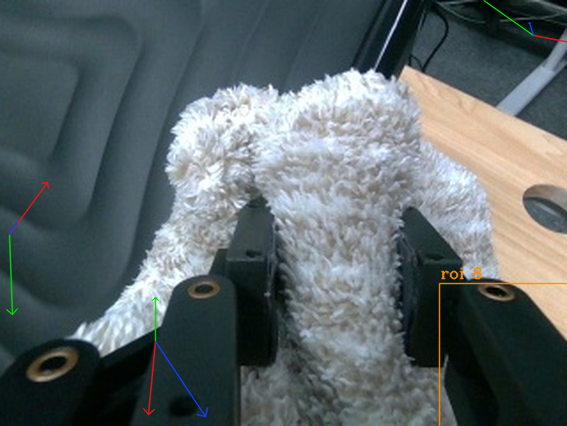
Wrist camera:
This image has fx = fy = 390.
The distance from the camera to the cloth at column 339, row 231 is 88mm.
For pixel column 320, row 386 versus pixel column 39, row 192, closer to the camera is pixel column 320, row 386.
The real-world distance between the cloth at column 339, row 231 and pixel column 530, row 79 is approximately 1577mm.
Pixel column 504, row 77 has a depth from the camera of 1374mm.
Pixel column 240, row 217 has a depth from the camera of 94mm.
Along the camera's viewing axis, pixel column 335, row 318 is 83mm out.
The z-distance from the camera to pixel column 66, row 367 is 56mm.
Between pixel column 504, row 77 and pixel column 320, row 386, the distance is 1604mm.
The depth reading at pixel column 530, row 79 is 1327mm.
